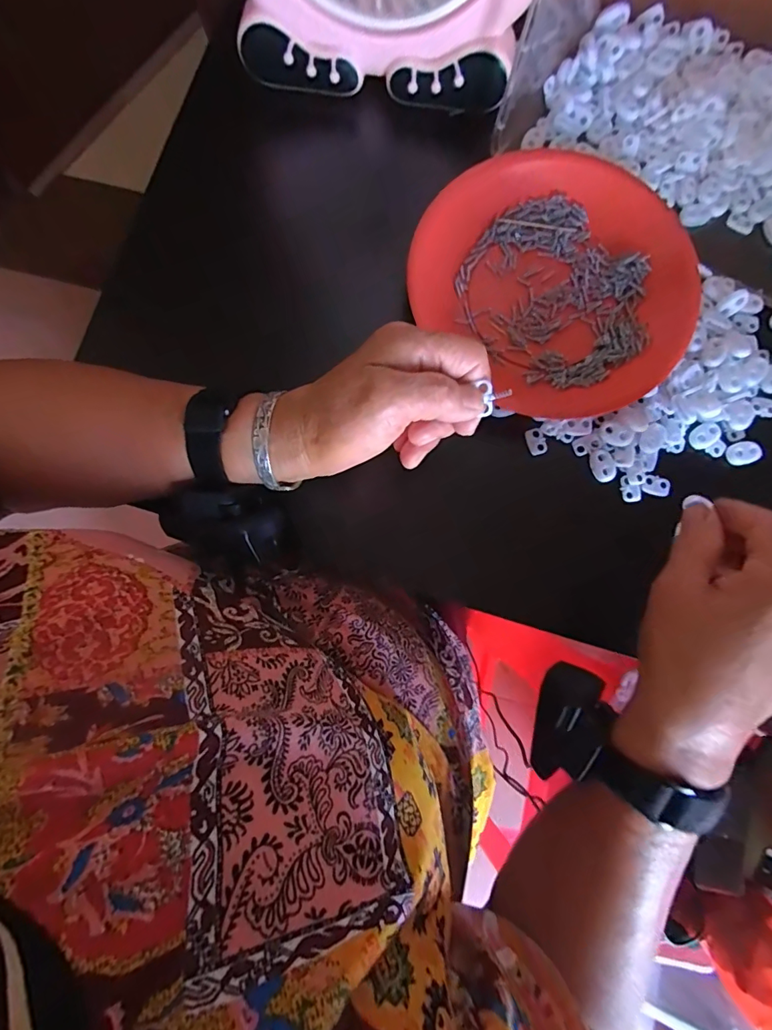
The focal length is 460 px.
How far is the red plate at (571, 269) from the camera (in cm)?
33.1
